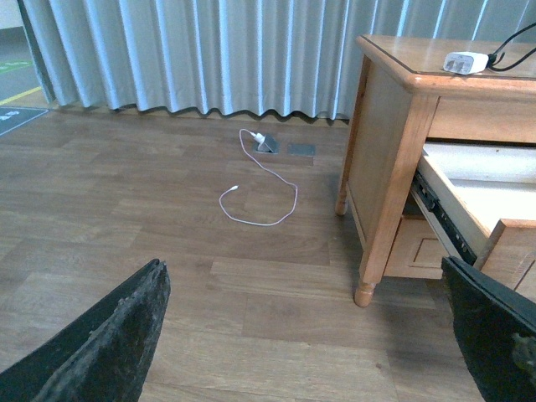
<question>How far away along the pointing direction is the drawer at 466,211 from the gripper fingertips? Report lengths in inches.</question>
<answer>Roughly 10.7 inches.</answer>
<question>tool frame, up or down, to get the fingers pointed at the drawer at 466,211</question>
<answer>The gripper should go down.</answer>
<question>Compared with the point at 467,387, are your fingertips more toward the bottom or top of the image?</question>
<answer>The fingertips are closer to the top edge than the point at 467,387.</answer>
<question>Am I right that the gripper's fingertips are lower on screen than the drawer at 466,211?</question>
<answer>Yes.</answer>
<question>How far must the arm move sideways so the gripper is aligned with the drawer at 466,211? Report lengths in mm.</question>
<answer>Around 235 millimeters right.</answer>
